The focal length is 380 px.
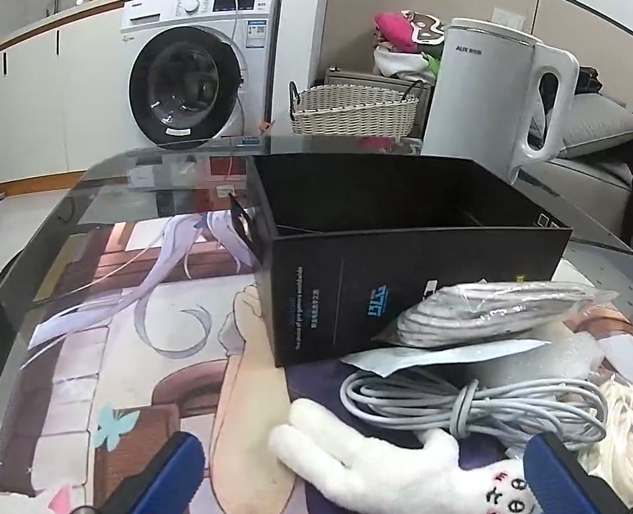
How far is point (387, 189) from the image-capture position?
0.283 meters

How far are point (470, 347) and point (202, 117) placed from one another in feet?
4.525

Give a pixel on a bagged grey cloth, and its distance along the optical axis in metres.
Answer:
(492,308), 0.144 metres

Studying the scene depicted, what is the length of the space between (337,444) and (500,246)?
0.431ft

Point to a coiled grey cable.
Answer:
(466, 404)

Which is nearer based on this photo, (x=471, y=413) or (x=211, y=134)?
(x=471, y=413)

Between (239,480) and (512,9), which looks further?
(512,9)

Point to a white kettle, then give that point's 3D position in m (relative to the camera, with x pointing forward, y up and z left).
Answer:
(499, 91), at (0.418, 0.222, -0.221)

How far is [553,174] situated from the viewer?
1188 millimetres

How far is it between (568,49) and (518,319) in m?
2.213

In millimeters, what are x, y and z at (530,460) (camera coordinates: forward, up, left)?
(90, -60, -64)

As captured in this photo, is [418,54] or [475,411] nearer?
[475,411]

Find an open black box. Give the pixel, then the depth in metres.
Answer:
(404,246), 0.171 metres

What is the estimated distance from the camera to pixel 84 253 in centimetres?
28.2

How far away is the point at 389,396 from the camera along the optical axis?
0.159 meters

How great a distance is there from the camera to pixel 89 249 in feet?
0.944

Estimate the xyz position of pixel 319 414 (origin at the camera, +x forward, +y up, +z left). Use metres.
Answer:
(0.144, -0.063, 0.000)

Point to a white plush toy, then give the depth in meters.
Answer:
(418,485), 0.112 meters

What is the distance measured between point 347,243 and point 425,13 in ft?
6.337

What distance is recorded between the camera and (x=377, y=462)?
121mm

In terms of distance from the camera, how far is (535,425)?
0.416ft

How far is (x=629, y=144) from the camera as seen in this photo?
115.7 cm
